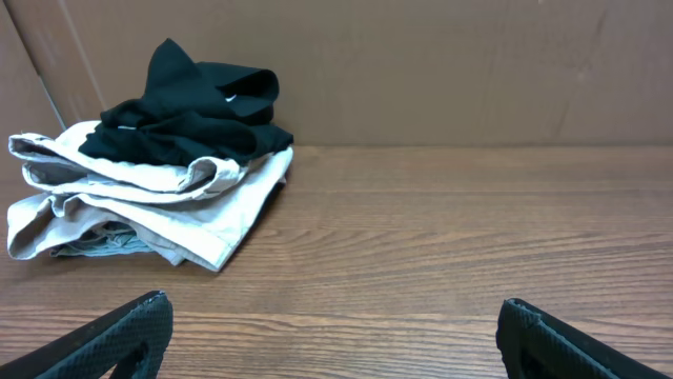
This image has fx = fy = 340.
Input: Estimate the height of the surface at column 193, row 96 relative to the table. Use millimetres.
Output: 146
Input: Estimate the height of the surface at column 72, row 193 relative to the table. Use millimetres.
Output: 86
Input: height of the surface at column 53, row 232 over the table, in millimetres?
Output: 41
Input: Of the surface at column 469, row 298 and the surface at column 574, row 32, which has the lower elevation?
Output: surface at column 469, row 298
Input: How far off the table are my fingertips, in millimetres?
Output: 169
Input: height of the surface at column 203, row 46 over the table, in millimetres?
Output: 175
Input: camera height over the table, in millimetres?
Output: 246
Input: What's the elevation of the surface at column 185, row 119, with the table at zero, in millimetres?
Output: 132
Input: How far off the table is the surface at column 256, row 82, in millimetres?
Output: 139
